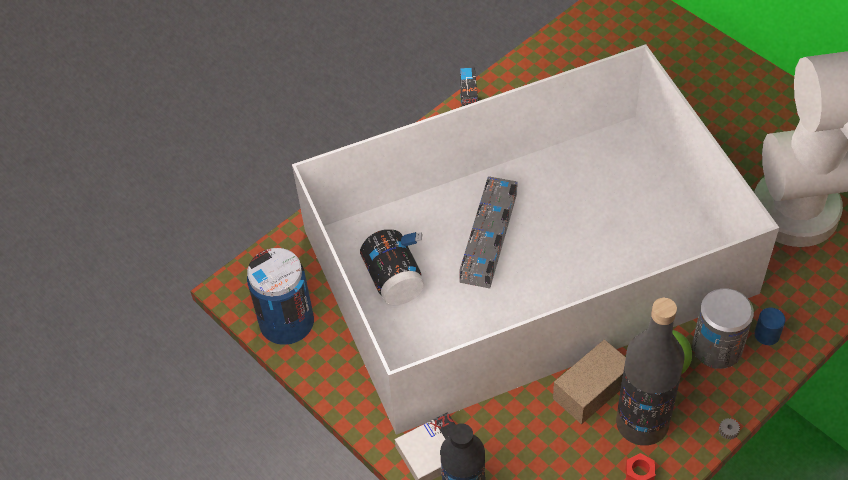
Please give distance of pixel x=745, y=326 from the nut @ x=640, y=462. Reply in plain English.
24 cm
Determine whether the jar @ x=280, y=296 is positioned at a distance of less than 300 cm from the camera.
Yes
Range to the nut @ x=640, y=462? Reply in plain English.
About 181 cm from the camera.
